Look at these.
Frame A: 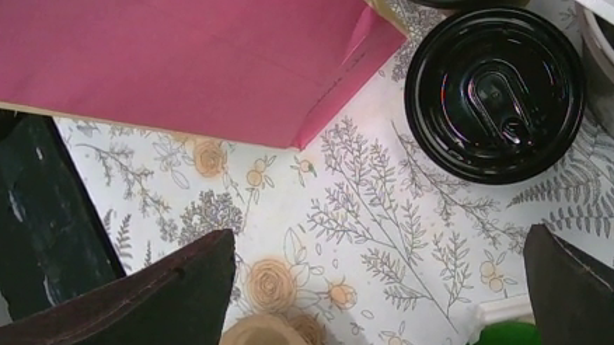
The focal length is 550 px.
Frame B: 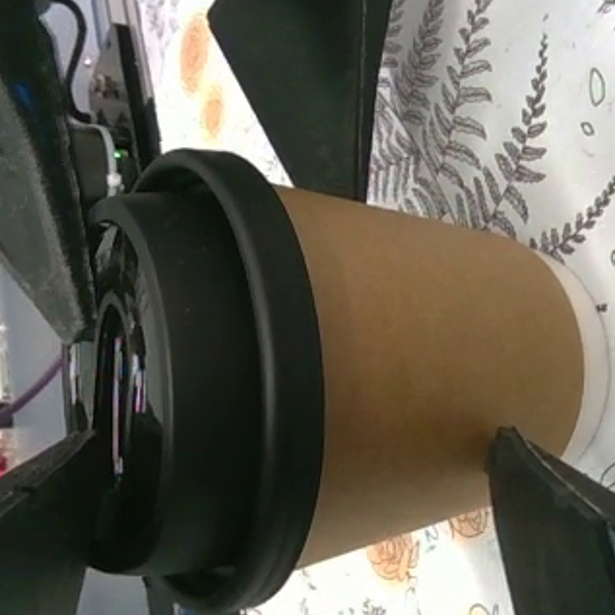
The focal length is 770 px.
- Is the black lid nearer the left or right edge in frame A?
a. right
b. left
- a
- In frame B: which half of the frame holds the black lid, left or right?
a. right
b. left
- b
